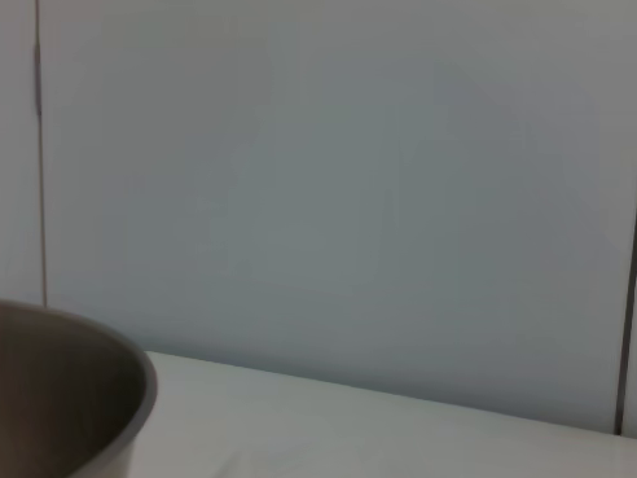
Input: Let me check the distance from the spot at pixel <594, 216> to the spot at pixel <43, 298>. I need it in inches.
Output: 15.4 in
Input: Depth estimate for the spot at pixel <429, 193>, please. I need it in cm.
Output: 45.6 cm
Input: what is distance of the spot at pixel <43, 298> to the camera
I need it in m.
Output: 0.587 m
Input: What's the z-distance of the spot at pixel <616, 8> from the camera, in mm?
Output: 402 mm
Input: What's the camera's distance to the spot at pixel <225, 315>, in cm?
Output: 52.3 cm
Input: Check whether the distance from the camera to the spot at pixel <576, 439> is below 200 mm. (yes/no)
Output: no
